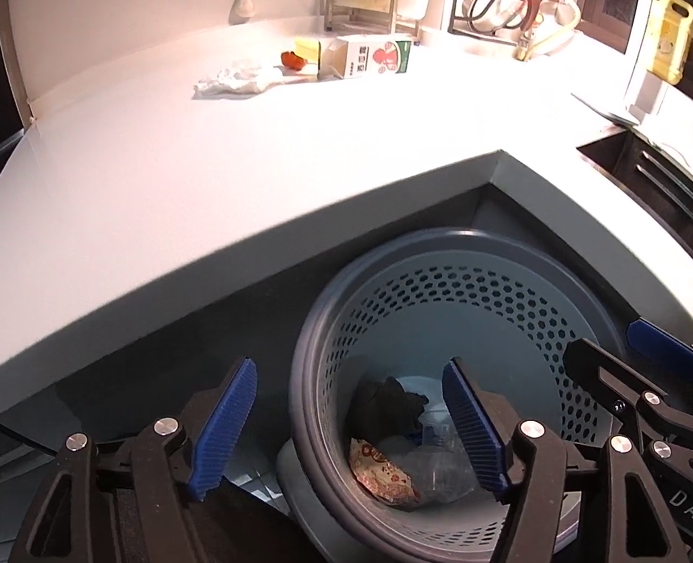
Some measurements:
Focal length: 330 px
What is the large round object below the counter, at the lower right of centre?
A grey basket with holes
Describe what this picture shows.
A robot gripper is held near a perforated bin containing some rubbish, beneath a pale kitchen worktop with a few items at the back.
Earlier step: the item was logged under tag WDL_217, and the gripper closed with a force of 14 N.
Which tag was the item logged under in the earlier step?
The item was logged under tag WDL_217.
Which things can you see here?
There is a white counter with a carton and crumpled white material on it, a sink, a grey basket with rubbish in it, and black and blue gripper fingers.
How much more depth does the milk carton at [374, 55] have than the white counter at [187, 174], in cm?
12 centimeters
